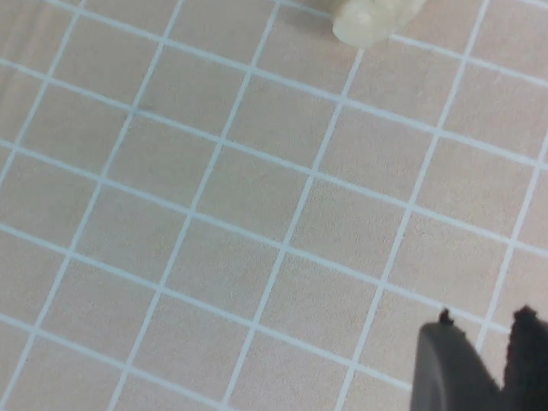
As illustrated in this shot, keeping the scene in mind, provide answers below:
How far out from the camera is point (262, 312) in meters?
0.321

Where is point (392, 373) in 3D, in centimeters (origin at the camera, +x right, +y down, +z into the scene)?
(5.3, 7.5, 31.6)

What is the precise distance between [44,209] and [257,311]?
0.115 m

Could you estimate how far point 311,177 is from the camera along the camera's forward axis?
0.335 m

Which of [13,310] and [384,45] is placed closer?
[13,310]

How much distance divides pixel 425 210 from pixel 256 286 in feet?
0.284

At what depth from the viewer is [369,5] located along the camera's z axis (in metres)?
0.332

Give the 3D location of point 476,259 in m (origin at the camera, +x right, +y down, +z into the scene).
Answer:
(0.092, 0.025, 0.327)

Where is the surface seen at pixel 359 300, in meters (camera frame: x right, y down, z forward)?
(0.039, 0.044, 0.323)

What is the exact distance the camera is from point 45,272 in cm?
32.3

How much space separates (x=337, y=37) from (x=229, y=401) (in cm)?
18.0

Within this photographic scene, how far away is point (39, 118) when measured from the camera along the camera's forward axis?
0.339m

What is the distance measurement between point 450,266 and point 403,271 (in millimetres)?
22

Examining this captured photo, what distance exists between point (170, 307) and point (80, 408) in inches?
2.42

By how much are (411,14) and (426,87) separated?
0.037 m

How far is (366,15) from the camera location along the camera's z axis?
0.334 m

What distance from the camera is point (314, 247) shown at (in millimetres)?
328

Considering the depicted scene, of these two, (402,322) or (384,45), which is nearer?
(402,322)

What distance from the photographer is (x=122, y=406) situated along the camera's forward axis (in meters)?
0.312

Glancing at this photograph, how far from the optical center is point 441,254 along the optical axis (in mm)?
328
